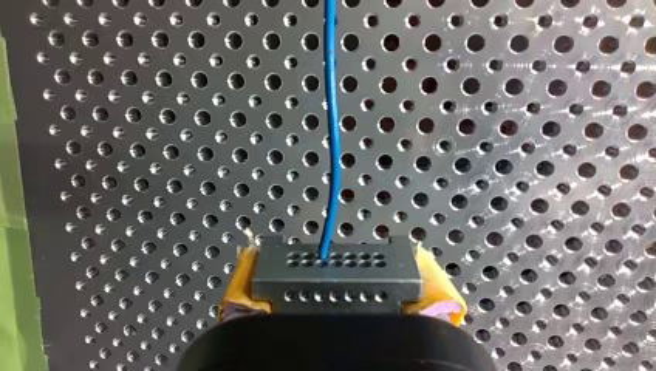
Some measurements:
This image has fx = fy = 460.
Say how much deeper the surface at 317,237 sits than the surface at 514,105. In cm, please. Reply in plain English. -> Close to 3.6 centimetres.
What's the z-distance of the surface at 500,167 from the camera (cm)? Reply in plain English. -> Approximately 24.7 centimetres.
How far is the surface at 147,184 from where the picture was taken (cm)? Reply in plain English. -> Maybe 27.6 centimetres.
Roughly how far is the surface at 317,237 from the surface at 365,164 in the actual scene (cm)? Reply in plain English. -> I get 5.1 centimetres.
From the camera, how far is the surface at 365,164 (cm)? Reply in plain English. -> 25.0 centimetres from the camera.
